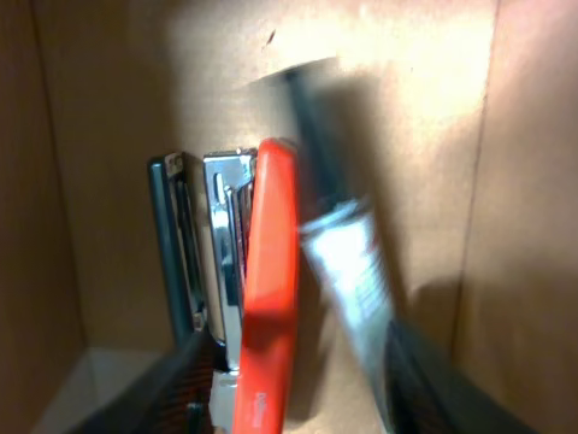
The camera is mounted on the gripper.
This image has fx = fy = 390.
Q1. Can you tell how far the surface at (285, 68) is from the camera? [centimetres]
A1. 11.4 cm.

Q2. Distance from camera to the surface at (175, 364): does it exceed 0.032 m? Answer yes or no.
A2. Yes.

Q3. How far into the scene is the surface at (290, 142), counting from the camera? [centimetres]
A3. 11.7 cm.

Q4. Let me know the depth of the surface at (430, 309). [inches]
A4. 5.3 in.

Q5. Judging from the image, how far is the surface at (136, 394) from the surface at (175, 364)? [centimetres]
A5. 1.1 cm.

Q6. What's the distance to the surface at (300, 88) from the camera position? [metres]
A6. 0.113 m.

